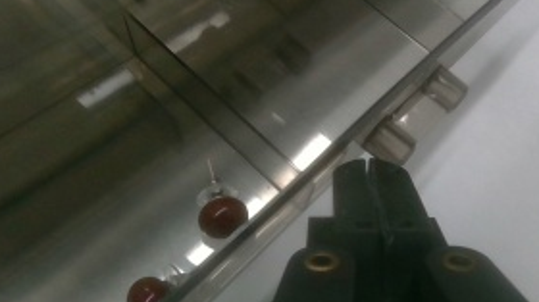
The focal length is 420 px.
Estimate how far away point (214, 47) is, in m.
0.168
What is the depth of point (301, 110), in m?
0.164
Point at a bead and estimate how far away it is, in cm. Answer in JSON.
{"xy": [224, 212], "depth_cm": 12.6}
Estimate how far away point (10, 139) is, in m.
0.123
